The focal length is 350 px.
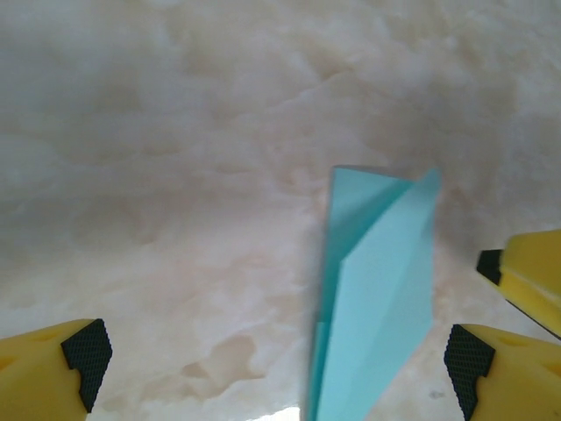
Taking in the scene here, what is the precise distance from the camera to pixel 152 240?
6.73 inches

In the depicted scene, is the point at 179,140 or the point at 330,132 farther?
the point at 330,132

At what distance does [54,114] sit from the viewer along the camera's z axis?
158 mm

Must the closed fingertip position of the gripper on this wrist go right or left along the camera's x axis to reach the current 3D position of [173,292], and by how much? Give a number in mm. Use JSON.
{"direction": "left", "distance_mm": 52}

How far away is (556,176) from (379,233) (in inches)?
10.62

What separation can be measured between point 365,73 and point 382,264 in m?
0.137

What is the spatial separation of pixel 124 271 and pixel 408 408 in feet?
0.667

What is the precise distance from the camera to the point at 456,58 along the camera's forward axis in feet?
0.970

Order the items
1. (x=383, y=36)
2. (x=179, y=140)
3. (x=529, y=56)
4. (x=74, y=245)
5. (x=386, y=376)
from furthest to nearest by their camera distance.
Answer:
(x=529, y=56) > (x=383, y=36) > (x=386, y=376) > (x=179, y=140) > (x=74, y=245)

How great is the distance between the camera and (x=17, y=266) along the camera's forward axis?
0.146 metres

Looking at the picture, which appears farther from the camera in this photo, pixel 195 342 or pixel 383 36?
pixel 383 36

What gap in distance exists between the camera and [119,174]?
0.168m

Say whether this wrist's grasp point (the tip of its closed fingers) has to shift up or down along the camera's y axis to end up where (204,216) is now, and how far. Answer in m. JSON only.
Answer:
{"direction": "up", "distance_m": 0.033}

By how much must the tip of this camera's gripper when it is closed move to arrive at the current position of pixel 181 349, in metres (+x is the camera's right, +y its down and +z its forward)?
(-0.047, 0.034, 0.077)

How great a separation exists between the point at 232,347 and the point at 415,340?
0.133 meters

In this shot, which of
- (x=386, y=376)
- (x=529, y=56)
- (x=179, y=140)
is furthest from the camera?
(x=529, y=56)

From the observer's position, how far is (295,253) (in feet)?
0.674

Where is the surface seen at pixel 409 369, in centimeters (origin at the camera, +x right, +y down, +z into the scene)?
(9.2, 10.7, 23.4)

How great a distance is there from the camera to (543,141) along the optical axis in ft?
1.125

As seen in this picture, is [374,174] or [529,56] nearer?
[374,174]

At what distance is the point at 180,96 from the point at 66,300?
11.5cm

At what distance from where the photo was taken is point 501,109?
0.318 metres

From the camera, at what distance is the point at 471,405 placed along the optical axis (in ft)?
0.277

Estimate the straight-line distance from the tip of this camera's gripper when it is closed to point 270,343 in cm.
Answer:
10.6

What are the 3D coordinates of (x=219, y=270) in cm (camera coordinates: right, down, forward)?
(-2.9, 3.0, 18.4)

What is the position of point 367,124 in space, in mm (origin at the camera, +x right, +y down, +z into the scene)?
(65, -63, 242)

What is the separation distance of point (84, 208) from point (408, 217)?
7.27 inches
